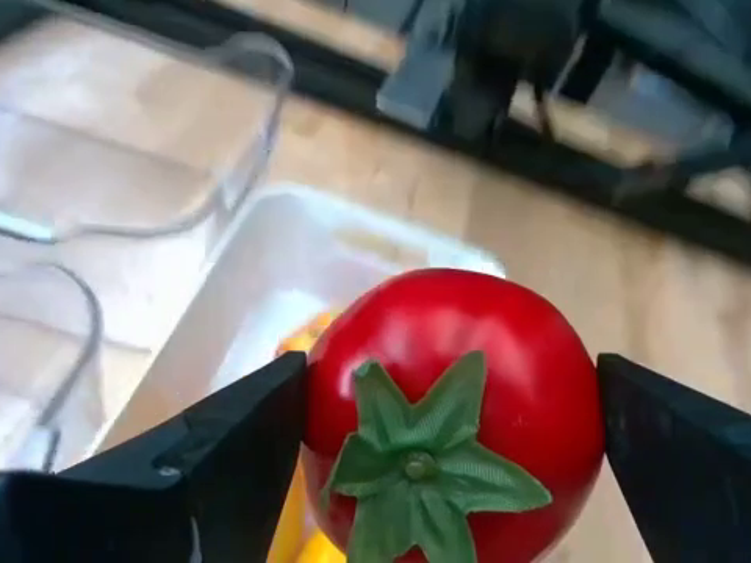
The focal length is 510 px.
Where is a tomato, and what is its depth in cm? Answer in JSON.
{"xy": [452, 469], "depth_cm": 8.9}
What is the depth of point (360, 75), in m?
0.47
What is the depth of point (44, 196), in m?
0.31
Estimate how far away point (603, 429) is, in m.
0.10
